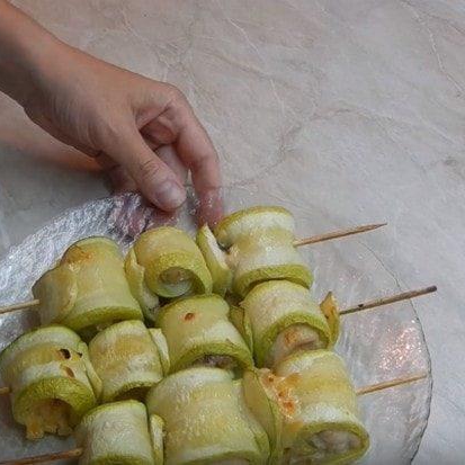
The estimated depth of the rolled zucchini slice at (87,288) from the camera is 0.64 m.
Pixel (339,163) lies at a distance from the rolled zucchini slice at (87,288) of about 0.22 m.
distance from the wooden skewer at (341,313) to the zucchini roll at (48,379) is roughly 0.15 m
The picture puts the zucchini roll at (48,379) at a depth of 0.60 m.
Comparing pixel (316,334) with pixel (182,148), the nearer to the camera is pixel (316,334).
